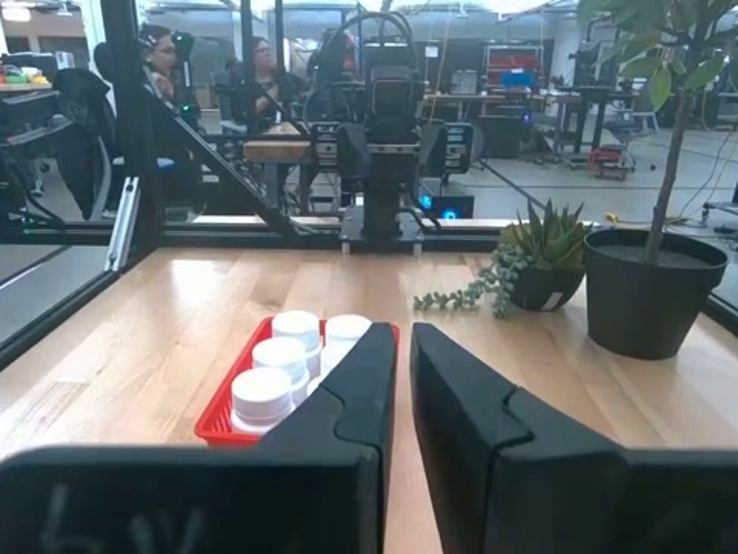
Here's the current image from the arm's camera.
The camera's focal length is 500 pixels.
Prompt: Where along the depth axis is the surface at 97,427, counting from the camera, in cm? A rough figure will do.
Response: The estimated depth of the surface at 97,427 from the camera is 37 cm.

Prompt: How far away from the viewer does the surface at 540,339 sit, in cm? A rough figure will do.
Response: From the viewpoint of this photo, the surface at 540,339 is 51 cm away.

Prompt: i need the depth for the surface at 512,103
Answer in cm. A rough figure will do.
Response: The surface at 512,103 is at a depth of 419 cm.

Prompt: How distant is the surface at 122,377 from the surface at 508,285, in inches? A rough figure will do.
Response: The straight-line distance between the surface at 508,285 and the surface at 122,377 is 16 in.

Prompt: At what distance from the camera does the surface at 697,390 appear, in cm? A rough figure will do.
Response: From the viewpoint of this photo, the surface at 697,390 is 43 cm away.

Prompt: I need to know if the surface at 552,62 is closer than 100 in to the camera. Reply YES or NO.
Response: NO

